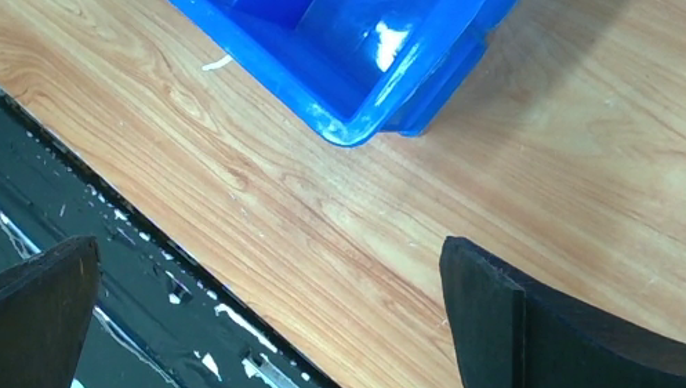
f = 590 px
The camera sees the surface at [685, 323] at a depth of 0.253 meters.
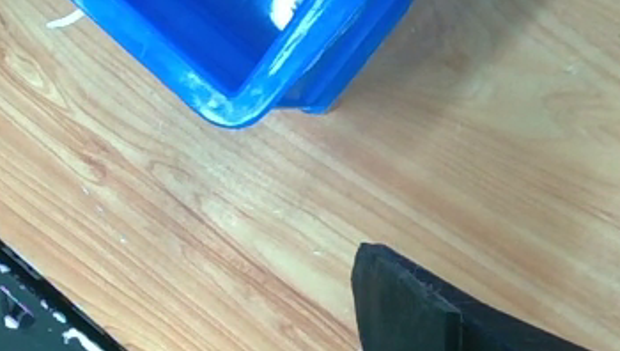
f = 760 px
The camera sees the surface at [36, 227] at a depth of 0.330 meters.
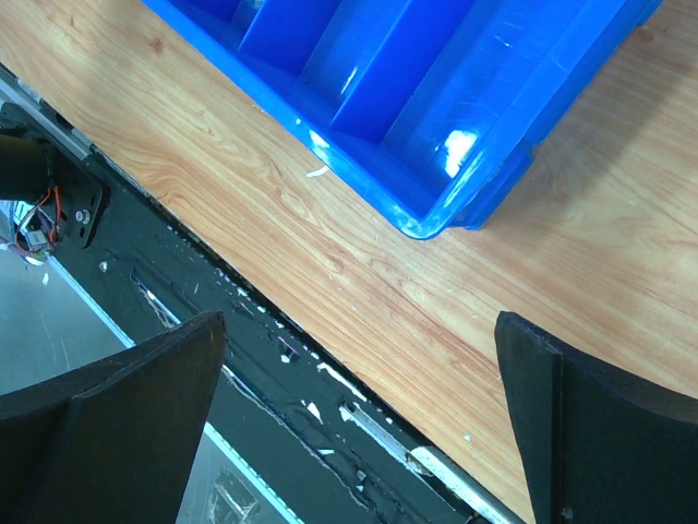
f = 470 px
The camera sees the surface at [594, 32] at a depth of 0.167 meters.
